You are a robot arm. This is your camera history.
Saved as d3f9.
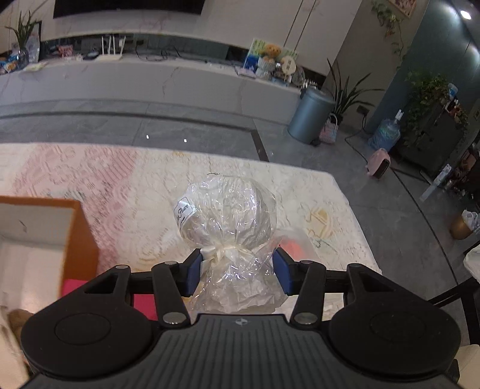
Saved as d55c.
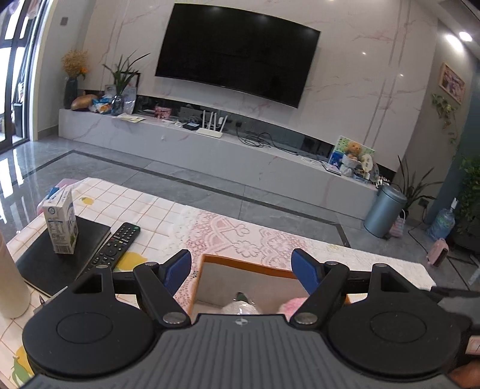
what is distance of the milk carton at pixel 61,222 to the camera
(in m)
The camera is 0.28 m from the milk carton at pixel 61,222.
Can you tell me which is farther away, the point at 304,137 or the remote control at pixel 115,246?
It would be the point at 304,137.
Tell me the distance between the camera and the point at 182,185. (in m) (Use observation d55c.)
1.53 m or so.
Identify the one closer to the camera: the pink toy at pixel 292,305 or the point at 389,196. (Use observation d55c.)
Pretty sure it's the pink toy at pixel 292,305.
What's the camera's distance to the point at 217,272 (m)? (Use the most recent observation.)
About 0.30 m.
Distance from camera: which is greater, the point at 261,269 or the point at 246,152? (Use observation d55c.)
The point at 246,152 is the farther one.
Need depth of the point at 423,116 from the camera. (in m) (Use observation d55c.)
It's about 1.54 m away.
